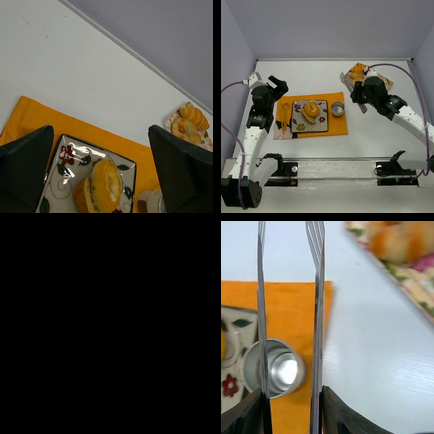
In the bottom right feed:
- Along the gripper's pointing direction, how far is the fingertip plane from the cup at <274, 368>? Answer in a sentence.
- The remaining forward travel before the fingers are even with the cup at <274, 368> is 5.7 inches.
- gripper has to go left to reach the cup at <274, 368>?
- Yes.
